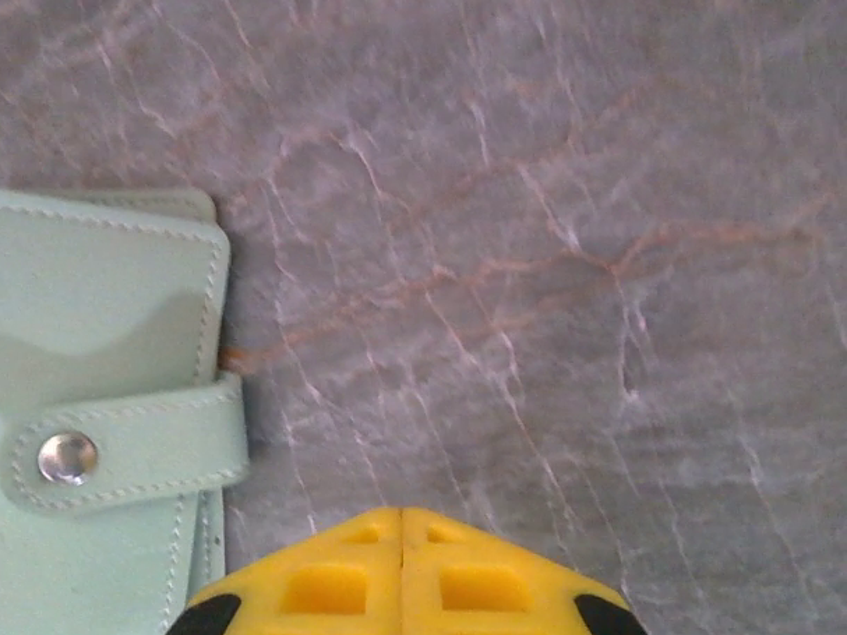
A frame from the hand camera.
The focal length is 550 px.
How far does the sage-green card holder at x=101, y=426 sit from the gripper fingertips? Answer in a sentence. The sage-green card holder at x=101, y=426 is located 2.6 inches from the end effector's fingertips.
